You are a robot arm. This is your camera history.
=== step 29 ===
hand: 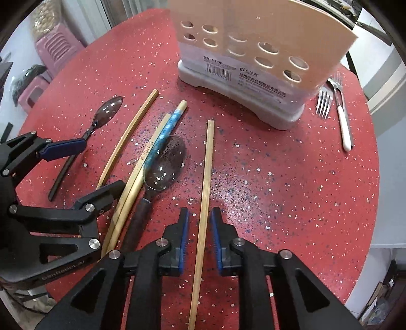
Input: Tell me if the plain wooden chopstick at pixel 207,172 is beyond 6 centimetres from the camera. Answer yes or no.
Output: Yes.
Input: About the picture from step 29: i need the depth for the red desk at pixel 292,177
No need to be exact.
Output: About 14 centimetres.
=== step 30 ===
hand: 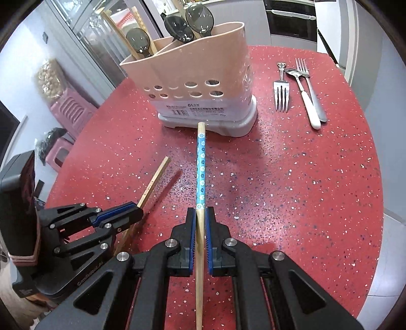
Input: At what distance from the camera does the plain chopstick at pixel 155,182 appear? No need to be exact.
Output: About 19 centimetres.
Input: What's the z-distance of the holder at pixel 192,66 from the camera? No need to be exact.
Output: About 12 centimetres.
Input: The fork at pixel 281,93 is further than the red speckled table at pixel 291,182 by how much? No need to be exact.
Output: About 5 centimetres.
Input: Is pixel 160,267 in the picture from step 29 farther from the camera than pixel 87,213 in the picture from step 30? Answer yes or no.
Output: No.
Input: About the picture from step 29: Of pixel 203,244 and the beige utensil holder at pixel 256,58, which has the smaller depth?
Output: The beige utensil holder at pixel 256,58.
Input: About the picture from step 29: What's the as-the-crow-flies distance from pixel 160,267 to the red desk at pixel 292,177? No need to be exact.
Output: About 14 centimetres.
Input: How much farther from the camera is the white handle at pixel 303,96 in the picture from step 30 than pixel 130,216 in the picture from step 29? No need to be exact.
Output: 5 centimetres.
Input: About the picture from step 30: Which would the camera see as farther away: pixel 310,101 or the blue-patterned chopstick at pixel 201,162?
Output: Pixel 310,101.
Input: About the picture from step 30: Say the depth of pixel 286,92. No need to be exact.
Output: About 19 centimetres.
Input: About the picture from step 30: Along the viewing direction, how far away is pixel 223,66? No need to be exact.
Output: About 12 centimetres.
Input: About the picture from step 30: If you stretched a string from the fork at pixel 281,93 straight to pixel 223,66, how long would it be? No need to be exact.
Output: About 14 centimetres.
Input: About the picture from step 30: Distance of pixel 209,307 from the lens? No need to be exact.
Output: About 12 centimetres.
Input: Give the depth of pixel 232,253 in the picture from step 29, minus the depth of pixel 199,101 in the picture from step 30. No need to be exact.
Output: -9 centimetres.
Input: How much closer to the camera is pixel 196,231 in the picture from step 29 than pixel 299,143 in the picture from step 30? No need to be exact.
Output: 4 centimetres.
